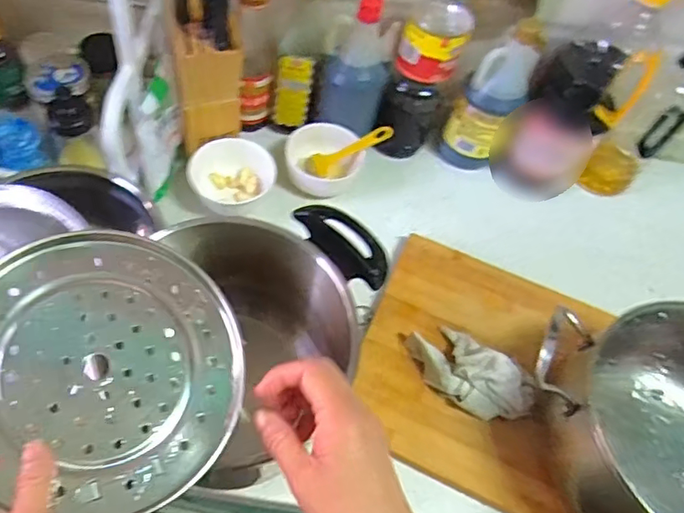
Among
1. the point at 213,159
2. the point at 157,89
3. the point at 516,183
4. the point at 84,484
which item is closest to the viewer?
the point at 84,484

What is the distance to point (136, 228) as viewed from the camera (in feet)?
2.038

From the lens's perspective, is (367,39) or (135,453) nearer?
(135,453)

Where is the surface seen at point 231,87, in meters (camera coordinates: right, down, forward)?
(-0.134, -0.203, 0.649)

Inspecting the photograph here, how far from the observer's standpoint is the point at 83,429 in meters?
0.319

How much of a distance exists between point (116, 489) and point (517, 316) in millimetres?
518

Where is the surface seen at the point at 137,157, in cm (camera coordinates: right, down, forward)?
(-26.9, -13.0, 69.3)

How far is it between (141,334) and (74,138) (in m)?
0.427

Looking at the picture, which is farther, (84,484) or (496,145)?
(496,145)

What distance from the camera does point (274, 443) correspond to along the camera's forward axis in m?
0.348

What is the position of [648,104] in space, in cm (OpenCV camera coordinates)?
(35.8, -18.1, 71.5)

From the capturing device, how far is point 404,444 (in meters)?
0.595

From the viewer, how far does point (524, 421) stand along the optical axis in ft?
1.993

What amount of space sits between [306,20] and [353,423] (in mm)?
537

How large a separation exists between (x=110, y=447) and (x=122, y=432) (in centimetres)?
1.1

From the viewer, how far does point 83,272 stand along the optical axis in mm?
363

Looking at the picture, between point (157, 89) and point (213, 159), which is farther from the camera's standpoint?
point (213, 159)

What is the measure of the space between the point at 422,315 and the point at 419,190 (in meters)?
0.222

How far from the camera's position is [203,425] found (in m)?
0.351

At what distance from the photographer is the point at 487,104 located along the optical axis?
765 millimetres

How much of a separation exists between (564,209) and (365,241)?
0.400m

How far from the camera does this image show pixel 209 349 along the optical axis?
0.377 metres

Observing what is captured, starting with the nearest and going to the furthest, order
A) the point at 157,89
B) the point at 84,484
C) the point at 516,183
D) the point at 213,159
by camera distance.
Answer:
1. the point at 84,484
2. the point at 157,89
3. the point at 213,159
4. the point at 516,183
